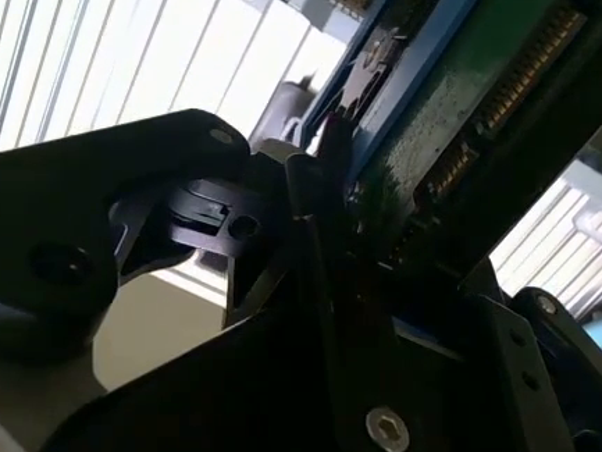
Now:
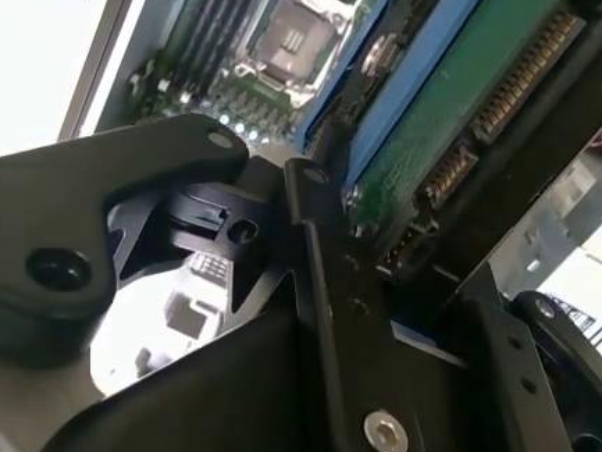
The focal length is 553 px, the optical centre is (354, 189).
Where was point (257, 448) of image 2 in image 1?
on the gripper
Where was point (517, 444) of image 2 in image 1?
on the gripper
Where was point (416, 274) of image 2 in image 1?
moved
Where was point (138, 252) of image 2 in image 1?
on the gripper
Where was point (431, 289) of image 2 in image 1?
moved
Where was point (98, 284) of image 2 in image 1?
on the gripper
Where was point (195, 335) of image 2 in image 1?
hidden
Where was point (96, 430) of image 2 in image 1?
on the gripper
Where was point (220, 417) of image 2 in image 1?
on the gripper
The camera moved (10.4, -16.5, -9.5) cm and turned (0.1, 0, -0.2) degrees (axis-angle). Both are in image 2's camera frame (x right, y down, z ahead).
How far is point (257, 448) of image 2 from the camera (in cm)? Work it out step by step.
Same point in image 1: it moves with the camera, so can't triangulate
Estimated depth: about 6.5 cm
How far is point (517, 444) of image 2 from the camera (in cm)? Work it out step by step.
Same point in image 1: it moves with the camera, so can't triangulate
Estimated depth: about 7.6 cm
